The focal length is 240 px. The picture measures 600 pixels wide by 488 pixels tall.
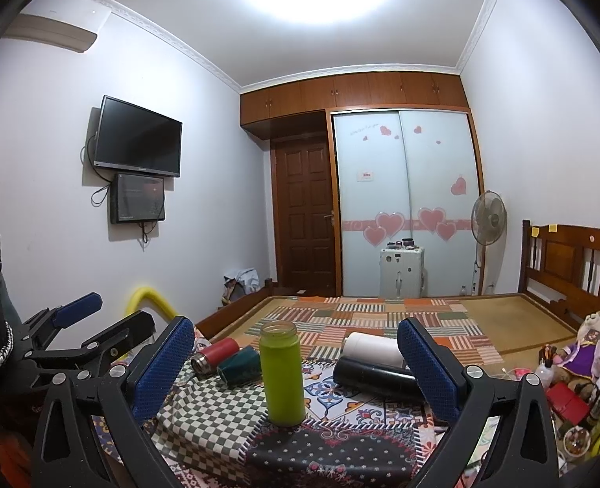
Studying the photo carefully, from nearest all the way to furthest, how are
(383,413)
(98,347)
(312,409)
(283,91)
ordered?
(98,347)
(383,413)
(312,409)
(283,91)

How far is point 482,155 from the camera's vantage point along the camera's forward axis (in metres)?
1.790

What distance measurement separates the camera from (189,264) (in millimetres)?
1778

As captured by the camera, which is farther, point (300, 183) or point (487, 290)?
point (300, 183)

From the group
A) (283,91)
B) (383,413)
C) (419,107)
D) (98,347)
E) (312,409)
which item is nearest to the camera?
(98,347)

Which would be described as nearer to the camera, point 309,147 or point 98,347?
point 98,347

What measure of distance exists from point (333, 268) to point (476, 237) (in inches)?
72.06

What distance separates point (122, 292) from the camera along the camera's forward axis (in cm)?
114.8

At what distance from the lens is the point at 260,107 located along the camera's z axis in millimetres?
2466

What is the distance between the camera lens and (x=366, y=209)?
2.305 metres

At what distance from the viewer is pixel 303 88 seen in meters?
2.293

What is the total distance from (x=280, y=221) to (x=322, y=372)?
2808 mm

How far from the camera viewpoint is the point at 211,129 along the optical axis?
6.661 feet

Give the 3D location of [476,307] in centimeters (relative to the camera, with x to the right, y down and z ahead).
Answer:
(107.0, 36.8, 115.4)

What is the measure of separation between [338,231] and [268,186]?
4.341 feet

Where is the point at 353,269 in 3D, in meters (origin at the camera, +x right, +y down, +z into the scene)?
(0.541, 0.258, 2.399)

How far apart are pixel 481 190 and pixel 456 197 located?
30.3 cm

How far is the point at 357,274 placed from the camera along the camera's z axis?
239.0cm

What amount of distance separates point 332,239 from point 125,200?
2369 millimetres

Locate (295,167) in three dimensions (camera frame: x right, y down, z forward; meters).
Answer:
(-0.054, -1.006, 3.087)

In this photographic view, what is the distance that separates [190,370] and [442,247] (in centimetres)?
231.9

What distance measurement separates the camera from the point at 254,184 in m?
2.917
